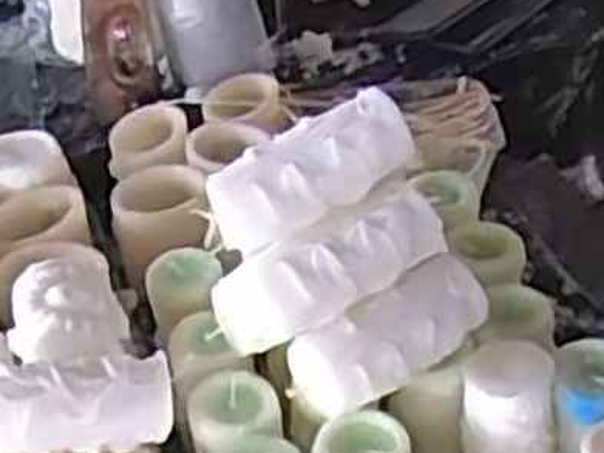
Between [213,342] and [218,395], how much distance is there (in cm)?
3.7

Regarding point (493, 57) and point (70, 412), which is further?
point (493, 57)

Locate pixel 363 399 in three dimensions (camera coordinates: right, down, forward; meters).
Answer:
(0.033, 0.093, 0.634)

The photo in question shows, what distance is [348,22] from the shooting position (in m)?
1.118

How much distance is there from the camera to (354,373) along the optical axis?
0.626 meters

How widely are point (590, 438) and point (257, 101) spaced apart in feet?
1.383

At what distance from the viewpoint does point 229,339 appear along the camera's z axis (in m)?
0.686

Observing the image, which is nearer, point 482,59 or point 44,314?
point 44,314

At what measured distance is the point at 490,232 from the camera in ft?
2.508

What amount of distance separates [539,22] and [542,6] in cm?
3.1

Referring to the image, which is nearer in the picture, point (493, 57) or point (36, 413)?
point (36, 413)

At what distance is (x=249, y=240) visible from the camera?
0.643m

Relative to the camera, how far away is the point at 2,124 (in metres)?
0.988

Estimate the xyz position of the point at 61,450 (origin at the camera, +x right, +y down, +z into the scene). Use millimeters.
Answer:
(-129, 120, 623)

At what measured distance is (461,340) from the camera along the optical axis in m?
0.667

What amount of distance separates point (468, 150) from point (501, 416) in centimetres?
32.3

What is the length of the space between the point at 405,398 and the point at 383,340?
0.150 ft

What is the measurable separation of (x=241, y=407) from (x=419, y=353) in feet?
0.335

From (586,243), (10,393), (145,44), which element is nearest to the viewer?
(10,393)

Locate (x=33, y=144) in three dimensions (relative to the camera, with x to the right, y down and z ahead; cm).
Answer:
(-19.9, -6.1, 86.5)

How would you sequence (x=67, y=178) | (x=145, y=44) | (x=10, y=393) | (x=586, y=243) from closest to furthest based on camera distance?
(x=10, y=393)
(x=67, y=178)
(x=145, y=44)
(x=586, y=243)

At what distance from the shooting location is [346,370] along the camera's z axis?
0.625 meters

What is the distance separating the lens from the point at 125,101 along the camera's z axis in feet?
3.219
